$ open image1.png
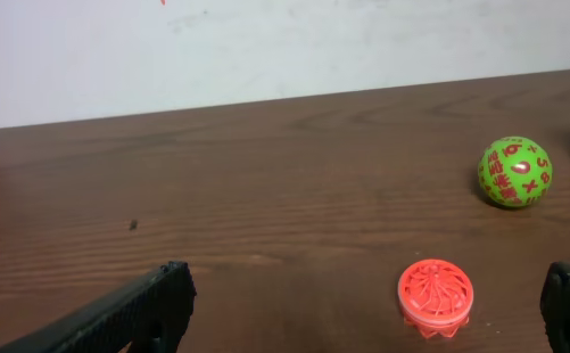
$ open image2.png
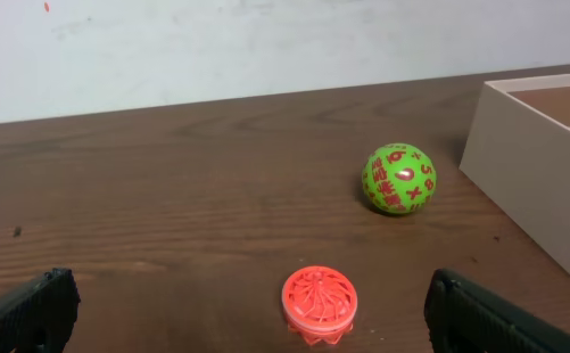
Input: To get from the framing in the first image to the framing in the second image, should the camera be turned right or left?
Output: right
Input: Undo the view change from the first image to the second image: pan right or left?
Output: left
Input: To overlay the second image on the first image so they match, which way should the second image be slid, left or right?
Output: right
